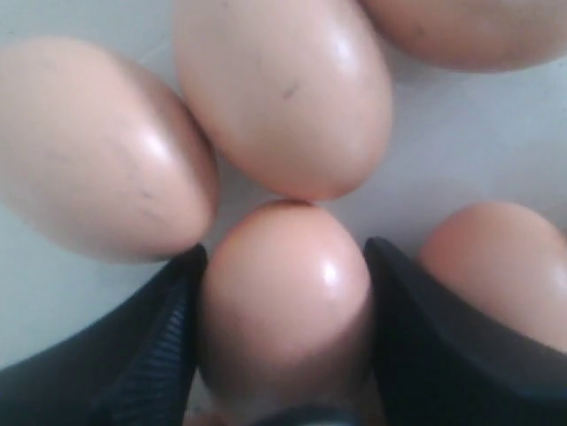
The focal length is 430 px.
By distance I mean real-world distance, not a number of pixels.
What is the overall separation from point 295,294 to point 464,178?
2.29 inches

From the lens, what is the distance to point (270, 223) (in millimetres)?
95

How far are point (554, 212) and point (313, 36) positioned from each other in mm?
82

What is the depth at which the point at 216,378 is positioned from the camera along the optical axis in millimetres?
61

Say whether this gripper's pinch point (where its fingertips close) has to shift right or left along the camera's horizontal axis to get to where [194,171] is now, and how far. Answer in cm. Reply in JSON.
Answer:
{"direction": "left", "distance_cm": 2.0}

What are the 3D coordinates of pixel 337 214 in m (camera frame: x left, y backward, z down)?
(-0.015, -0.119, 0.006)

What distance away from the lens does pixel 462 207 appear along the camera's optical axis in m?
0.116

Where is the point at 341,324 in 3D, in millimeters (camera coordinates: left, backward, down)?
(-11, -83, 25)

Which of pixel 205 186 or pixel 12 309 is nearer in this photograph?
pixel 205 186

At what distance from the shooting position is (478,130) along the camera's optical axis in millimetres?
113

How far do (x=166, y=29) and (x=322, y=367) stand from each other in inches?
3.55

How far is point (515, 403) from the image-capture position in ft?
0.183

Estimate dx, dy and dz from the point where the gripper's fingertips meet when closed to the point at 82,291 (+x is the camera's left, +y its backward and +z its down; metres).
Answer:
(0.057, -0.004, -0.004)

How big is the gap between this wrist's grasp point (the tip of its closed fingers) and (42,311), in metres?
0.069

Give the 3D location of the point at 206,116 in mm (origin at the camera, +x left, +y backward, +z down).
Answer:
(15, -88, -15)

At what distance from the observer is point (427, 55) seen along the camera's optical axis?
9.9cm

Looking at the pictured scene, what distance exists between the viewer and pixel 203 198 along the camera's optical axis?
0.306ft

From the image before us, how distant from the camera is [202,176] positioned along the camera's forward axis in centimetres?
9.3

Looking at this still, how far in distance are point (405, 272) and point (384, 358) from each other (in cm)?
3.0

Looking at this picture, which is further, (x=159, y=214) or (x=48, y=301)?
(x=48, y=301)

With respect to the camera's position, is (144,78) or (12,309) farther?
(12,309)

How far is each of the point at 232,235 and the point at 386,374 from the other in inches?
1.83

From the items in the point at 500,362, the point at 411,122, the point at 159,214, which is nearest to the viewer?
the point at 500,362

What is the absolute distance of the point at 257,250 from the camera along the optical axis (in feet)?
0.296

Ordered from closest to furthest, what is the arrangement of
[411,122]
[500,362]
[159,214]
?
[500,362] < [159,214] < [411,122]
